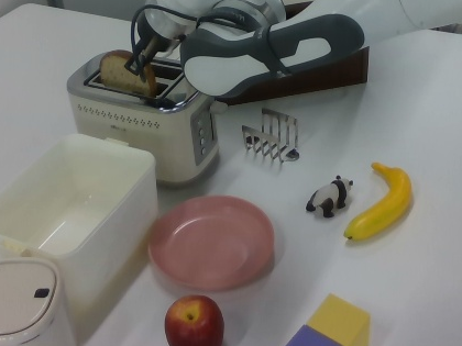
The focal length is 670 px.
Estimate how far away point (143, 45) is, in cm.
102.9
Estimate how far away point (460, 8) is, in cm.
68.5
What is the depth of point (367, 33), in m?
0.744
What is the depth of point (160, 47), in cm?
101.9
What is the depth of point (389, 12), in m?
0.724
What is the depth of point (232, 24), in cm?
85.7
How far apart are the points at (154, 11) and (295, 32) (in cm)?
26.5
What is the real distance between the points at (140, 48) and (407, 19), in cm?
45.1
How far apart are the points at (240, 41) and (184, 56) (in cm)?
8.6
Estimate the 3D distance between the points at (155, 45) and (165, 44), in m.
0.017
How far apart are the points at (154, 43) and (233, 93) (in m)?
0.199
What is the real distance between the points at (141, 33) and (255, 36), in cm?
27.1
